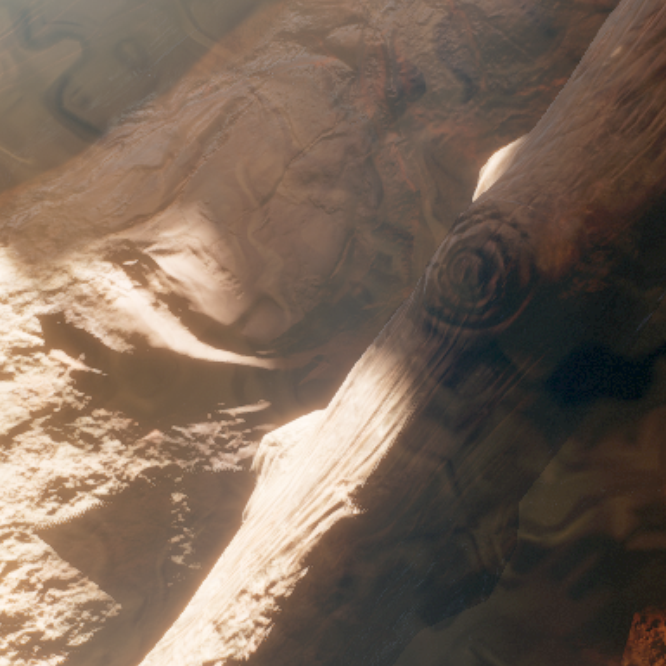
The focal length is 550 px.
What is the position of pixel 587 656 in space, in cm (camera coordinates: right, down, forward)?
(59, 76, 130)

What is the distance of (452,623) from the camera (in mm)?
1351

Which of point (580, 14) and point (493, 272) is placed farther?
point (580, 14)

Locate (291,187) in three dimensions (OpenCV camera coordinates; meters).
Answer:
(-0.12, -0.38, 1.50)

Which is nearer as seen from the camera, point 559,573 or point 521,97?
point 559,573

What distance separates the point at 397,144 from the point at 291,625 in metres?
1.16

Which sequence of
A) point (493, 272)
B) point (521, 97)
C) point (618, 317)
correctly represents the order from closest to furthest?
point (493, 272), point (618, 317), point (521, 97)

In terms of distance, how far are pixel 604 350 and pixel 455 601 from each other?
0.54m

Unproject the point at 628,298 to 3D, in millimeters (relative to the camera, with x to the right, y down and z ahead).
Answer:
(507, -54, 1013)

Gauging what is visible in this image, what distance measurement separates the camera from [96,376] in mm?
1331

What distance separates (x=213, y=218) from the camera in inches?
58.5

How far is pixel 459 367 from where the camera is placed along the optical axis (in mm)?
974

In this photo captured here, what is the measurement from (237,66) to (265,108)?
20 centimetres

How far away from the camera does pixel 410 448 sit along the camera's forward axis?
3.14ft

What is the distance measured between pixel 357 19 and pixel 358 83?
0.65 feet

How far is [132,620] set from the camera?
1244 millimetres

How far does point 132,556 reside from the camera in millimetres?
1257

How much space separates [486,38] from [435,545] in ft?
4.09

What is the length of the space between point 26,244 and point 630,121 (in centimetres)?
143

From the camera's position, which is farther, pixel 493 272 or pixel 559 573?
pixel 559 573

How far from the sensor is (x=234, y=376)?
4.54 ft

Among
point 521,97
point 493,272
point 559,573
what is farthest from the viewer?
point 521,97

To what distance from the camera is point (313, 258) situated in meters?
1.46
